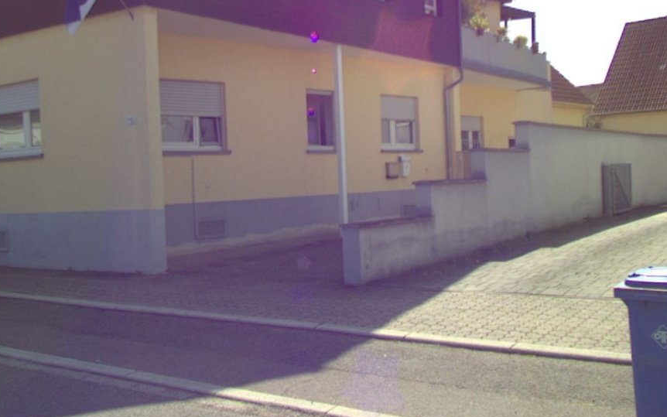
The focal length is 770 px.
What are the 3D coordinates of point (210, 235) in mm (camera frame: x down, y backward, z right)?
(507, -14867, -2374)

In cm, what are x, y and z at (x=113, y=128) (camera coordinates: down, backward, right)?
(-126, -1231, -356)

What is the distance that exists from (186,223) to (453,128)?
28.5 ft

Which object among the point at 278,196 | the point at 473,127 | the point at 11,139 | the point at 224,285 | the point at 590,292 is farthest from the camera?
the point at 473,127

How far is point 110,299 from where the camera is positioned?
1016 centimetres

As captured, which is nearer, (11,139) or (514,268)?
(514,268)

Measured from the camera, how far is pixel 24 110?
45.0 ft

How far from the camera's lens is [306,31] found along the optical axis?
594 inches

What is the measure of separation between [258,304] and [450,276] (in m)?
2.78

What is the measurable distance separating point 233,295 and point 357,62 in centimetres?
940

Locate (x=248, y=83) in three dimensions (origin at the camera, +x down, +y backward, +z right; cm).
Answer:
(-248, -1558, -173)

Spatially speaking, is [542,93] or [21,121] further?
[542,93]

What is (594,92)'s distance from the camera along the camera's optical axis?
51.6 metres

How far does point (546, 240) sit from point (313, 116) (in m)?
5.85

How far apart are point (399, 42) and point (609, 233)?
6334mm

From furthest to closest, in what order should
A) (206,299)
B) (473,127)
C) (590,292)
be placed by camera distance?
(473,127), (206,299), (590,292)

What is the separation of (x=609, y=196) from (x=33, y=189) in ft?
41.3

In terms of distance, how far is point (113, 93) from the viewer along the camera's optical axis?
12.2m

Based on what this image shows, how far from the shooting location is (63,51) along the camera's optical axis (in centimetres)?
1287

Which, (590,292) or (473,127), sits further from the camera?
(473,127)

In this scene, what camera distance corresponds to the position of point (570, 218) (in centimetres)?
1639

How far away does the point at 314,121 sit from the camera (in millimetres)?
17733

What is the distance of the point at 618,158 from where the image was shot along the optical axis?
63.5ft
